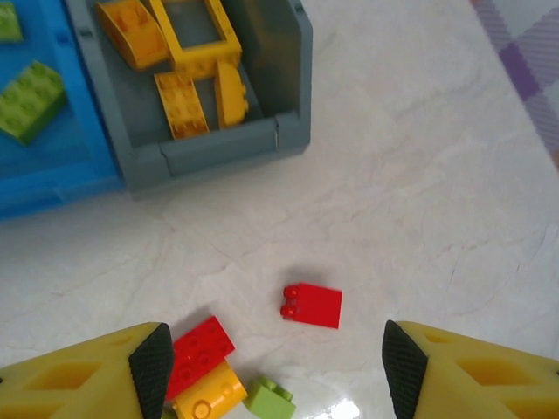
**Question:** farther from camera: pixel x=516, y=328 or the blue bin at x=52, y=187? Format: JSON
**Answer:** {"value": "pixel x=516, y=328"}

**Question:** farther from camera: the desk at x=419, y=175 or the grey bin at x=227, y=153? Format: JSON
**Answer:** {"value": "desk"}

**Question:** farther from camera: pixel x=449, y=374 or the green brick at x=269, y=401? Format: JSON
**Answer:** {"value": "green brick at x=269, y=401"}

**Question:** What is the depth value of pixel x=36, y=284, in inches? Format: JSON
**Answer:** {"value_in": 10.1}

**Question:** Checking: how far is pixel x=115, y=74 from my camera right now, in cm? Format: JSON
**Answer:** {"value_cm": 31.2}

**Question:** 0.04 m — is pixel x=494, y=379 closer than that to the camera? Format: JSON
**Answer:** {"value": false}

